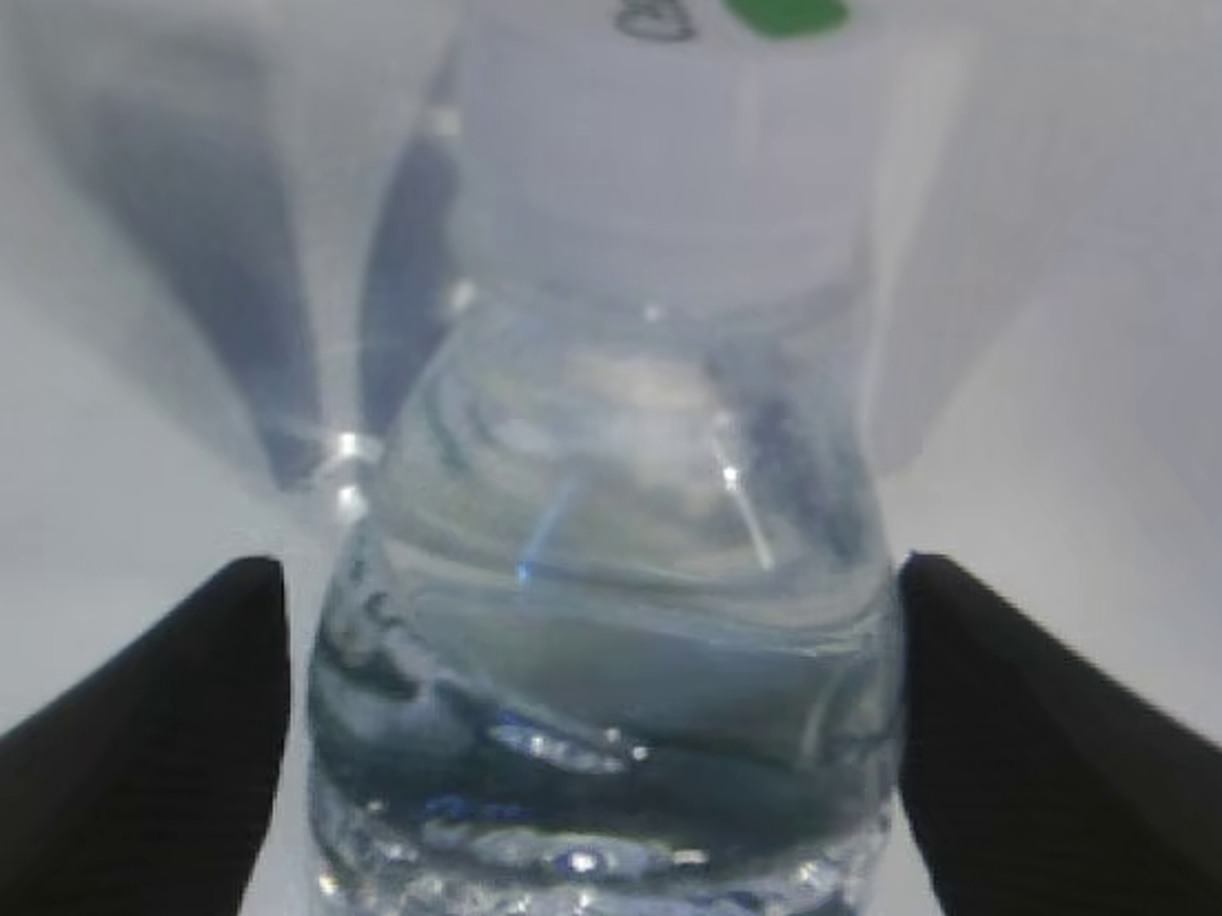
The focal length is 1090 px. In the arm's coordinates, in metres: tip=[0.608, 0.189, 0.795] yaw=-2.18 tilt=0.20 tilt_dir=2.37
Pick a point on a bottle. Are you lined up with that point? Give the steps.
Bottle: at (635, 588)
Spot straight below the gripper: (592, 568)
Offset right in the picture ≈ 0.005 m
Offset up in the picture ≈ -0.003 m
Picture right, in the arm's axes = (cos(yaw), sin(yaw)) = (cos(-2.18), sin(-2.18)) = (-0.572, -0.820)
Picture up, in the arm's axes = (-sin(yaw), cos(yaw)) = (0.820, -0.572)
Move = offset right * picture right + offset up * picture up = 0.005 * (-0.572, -0.820) + (-0.003) * (0.820, -0.572) = (-0.005, -0.002) m
Goal = tip + move = (0.608, 0.189) + (-0.005, -0.002) = (0.603, 0.187) m
Distance to move = sqrt((-0.005)^2 + (-0.002)^2) = 0.005 m
Lined up (within 0.02 m)? 0.005 < 0.02, so yes
